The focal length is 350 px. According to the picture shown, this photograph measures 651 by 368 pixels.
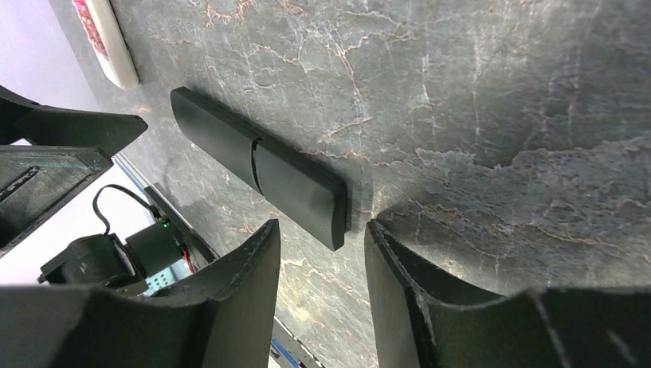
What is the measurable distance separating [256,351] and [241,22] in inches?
5.30

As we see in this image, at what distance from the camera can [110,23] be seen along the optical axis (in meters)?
0.276

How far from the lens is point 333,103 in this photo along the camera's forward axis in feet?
0.438

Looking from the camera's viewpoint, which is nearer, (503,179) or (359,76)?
(503,179)

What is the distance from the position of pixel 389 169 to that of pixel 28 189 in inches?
7.93

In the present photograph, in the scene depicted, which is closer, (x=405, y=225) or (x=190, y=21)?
(x=405, y=225)

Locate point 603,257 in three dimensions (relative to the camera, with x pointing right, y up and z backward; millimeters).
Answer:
(70, -19, -85)

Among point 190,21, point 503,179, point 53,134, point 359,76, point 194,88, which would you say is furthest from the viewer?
point 53,134

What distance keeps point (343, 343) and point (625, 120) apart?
216 mm

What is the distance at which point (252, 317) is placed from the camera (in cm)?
8.3

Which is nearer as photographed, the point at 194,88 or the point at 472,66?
the point at 472,66

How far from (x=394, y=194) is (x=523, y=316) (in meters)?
0.098

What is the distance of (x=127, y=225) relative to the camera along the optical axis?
0.753 m

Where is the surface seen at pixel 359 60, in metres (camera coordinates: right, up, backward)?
(0.011, 0.041, -0.114)

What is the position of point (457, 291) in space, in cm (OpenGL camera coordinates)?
(2.8, -2.3, -7.3)

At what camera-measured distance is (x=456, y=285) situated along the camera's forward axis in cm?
7.8

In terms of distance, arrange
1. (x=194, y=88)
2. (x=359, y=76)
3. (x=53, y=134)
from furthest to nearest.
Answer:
(x=53, y=134), (x=194, y=88), (x=359, y=76)

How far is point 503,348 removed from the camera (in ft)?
0.127

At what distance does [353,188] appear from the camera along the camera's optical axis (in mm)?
149

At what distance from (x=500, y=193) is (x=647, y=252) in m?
0.034

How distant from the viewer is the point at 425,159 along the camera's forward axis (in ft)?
0.371

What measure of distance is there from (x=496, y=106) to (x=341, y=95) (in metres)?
0.057

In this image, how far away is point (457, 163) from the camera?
105 mm
